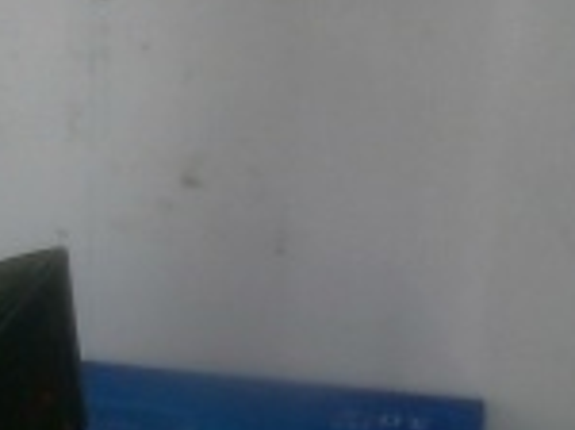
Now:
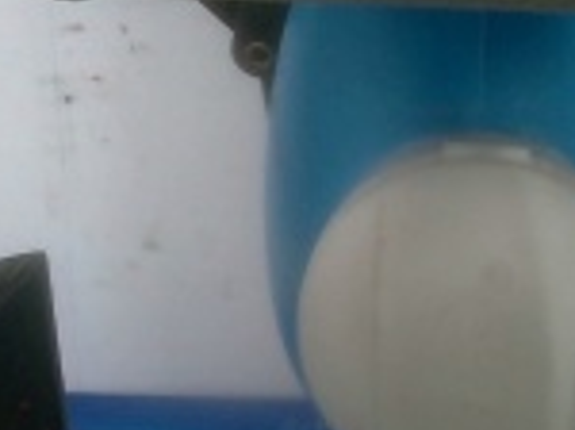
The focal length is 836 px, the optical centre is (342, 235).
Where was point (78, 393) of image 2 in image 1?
[90, 365]
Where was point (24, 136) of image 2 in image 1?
[48, 36]
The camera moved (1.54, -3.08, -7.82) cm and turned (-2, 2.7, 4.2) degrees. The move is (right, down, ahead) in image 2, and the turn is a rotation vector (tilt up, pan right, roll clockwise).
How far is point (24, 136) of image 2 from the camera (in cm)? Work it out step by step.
Same point in image 1: (48, 36)
Lens distortion: small
With the camera's turn undone = (48, 36) rotated by (2, -2.7, -4.2) degrees = (-15, 25)
Parallax in y = 25 - 136 = -111 px
Pixels from centre = 25 - 235 = -210 px
Depth = (focal length × move down - pixels from centre × move ahead) / parallax = (836 × (-3.08) - (-210) × (-7.82)) / (-111) = (-2574.88 - 1642.2) / (-111) = -4217.08 / (-111) = 38.0 cm
